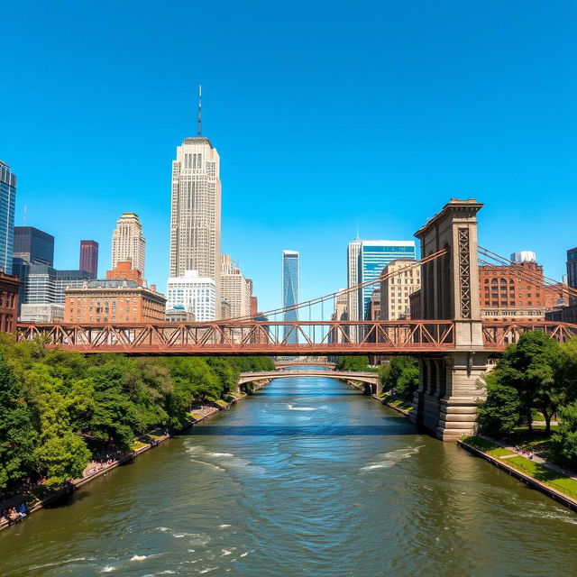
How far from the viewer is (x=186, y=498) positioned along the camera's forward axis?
4775cm

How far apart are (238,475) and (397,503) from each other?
1685 cm

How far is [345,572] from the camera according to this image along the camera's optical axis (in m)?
33.0

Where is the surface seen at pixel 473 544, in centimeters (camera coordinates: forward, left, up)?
(3741, -1238, -1709)

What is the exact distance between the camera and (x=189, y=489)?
5034 cm

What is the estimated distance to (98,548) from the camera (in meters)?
36.4

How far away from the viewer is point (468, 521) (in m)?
41.8

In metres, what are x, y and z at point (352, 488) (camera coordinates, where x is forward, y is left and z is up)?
(51.16, -5.89, -18.26)

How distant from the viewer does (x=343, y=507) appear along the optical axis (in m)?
45.4

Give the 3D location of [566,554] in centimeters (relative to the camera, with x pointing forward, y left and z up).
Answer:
(3519, -1749, -1675)

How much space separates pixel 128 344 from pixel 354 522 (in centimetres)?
4713

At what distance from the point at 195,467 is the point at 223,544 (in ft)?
75.5

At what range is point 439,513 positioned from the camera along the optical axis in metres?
43.8

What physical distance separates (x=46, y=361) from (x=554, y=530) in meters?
52.1

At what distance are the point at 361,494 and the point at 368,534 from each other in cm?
968

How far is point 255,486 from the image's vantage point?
51.8 m

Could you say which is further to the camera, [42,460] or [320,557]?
[42,460]

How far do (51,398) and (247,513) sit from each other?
61.1 feet

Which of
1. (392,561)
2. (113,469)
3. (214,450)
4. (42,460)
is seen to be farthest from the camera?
(214,450)

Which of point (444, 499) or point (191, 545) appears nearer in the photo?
point (191, 545)

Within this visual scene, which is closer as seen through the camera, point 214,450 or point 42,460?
point 42,460

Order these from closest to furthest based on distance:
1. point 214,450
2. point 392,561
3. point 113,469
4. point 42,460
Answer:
1. point 392,561
2. point 42,460
3. point 113,469
4. point 214,450

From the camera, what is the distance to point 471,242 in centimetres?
7662
